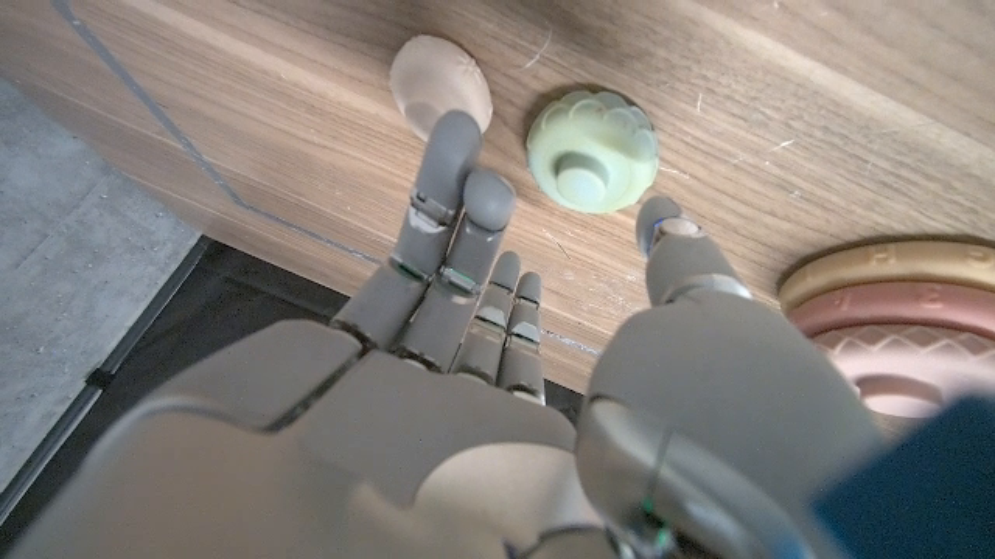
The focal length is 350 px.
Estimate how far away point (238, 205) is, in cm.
44.3
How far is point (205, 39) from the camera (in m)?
0.21
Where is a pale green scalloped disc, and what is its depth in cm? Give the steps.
Location: (591, 151)
Edge pixels: (526, 152), (658, 152)
Size in the image = 658 - 526 = 132 px
Actual size: about 6.1 cm
Depth = focal length * actual size / size in the image = 350 * 6.1 / 132 = 16.2 cm
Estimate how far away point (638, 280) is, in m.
0.27
